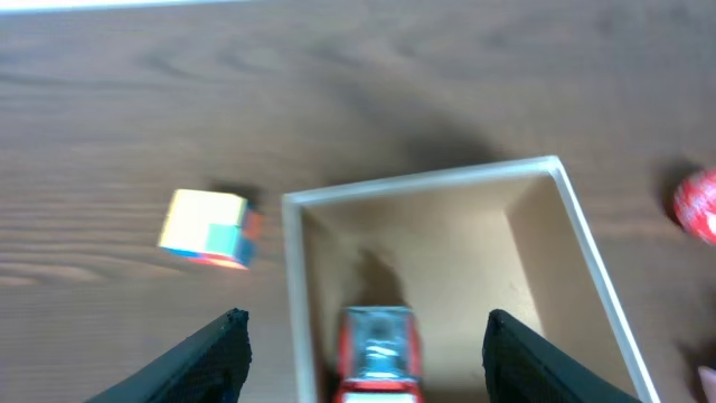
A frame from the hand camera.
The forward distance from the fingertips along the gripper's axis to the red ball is 19.7 cm.
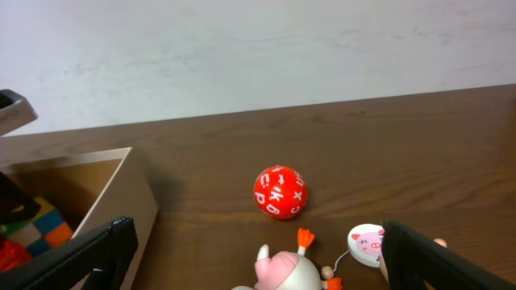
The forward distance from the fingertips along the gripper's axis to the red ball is 16.7 cm.
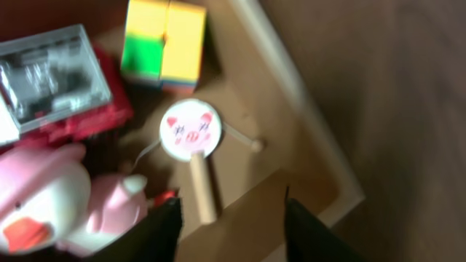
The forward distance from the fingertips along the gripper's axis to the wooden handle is 10.0 cm.
